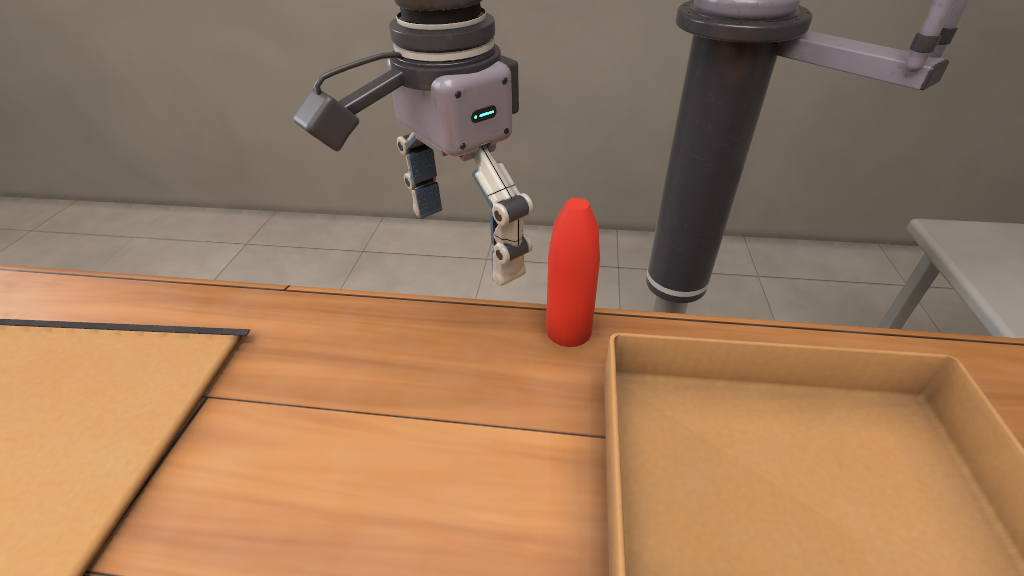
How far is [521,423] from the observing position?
0.406 metres

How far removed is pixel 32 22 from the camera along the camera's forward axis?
64.95 inches

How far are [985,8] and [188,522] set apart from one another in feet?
6.315

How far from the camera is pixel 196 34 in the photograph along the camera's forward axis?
1603 mm

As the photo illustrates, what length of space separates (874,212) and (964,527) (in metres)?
1.687

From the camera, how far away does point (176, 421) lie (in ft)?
1.324

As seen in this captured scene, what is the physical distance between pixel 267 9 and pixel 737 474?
176.4 centimetres

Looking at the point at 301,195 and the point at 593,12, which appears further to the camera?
the point at 301,195

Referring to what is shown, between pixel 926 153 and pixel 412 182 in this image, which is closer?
pixel 412 182

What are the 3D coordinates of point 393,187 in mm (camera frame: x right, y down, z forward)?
(-441, -374, 1879)

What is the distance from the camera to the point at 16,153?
2.011 m

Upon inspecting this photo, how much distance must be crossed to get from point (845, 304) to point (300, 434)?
164.1 cm

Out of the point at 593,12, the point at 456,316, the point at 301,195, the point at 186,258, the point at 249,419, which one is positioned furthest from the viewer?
the point at 301,195

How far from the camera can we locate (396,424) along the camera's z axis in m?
0.409

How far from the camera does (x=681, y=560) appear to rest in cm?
32.2

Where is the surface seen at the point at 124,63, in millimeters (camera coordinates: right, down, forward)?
(-1305, -756, 1700)

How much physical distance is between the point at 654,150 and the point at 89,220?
7.166 feet

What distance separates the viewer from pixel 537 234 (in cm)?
185.8

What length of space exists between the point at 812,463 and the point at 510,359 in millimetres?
247

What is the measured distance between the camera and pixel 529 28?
146.2cm

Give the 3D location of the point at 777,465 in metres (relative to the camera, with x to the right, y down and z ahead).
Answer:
(0.194, 0.130, 0.369)

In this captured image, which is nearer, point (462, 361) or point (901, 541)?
point (901, 541)

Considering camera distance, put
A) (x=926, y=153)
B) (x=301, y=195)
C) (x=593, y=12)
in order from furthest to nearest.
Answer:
(x=301, y=195) → (x=926, y=153) → (x=593, y=12)
